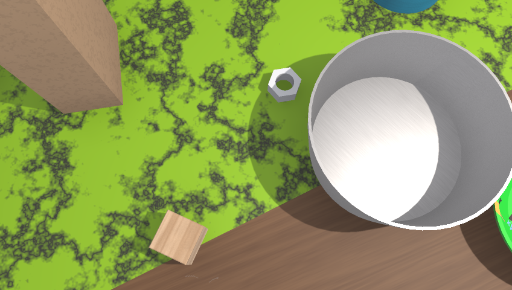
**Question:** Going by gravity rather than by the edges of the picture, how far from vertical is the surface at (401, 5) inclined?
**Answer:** approx. 0°

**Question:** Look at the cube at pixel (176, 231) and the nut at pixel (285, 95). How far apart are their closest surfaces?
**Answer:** approx. 12.5 centimeters

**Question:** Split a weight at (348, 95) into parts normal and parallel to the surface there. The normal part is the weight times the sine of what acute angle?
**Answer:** approx. 90°

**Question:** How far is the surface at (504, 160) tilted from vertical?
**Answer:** approx. 7°

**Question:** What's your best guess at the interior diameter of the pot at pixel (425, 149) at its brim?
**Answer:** approx. 14.5 centimeters

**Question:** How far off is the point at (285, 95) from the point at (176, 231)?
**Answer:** approx. 14.4 centimeters

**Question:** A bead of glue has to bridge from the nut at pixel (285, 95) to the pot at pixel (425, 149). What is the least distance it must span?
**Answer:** approx. 2.1 centimeters

